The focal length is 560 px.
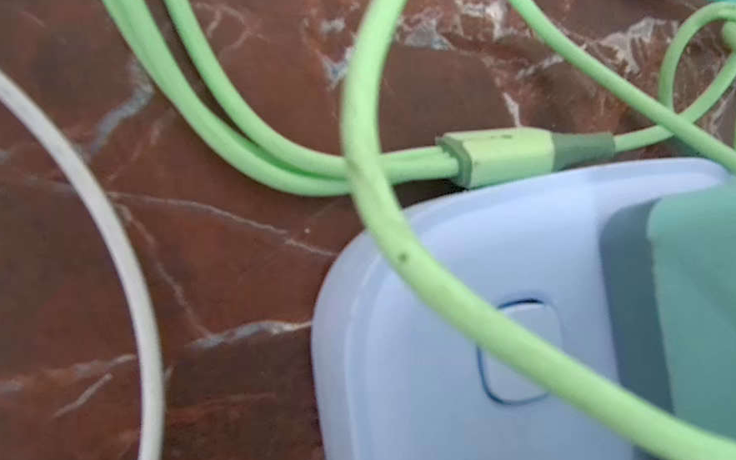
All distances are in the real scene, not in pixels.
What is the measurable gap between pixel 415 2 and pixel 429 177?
36mm

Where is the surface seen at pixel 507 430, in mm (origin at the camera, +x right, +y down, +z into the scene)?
(23, 30, 86)

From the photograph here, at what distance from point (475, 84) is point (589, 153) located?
0.098 ft

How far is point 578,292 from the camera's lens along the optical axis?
0.298 feet

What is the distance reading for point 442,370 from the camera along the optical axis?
84 mm

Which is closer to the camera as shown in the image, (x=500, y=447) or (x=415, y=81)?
(x=500, y=447)

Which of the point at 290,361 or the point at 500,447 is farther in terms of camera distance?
the point at 290,361

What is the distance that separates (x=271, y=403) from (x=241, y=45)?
0.06 meters

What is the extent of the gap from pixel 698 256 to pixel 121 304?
0.09 meters

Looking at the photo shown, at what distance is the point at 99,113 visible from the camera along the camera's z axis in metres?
0.10

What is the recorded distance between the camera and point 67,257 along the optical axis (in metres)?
0.10

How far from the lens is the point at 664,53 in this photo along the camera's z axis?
0.14 metres

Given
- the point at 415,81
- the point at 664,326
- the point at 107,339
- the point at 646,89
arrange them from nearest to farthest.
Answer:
the point at 664,326, the point at 107,339, the point at 415,81, the point at 646,89

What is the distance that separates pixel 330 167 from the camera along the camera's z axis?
0.363ft

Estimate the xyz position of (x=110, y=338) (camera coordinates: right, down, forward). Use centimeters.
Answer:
(-4.1, 1.7, 10.0)

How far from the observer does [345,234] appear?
0.11m

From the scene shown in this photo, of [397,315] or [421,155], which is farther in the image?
[421,155]

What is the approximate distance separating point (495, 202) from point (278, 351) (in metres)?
0.05

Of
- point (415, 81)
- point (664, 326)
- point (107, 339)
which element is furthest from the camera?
point (415, 81)

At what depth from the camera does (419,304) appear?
8.4cm

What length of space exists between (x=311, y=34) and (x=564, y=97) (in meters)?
0.06

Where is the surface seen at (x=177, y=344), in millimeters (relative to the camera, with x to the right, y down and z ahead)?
(-32, 19, 103)

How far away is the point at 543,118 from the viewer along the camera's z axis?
131 millimetres
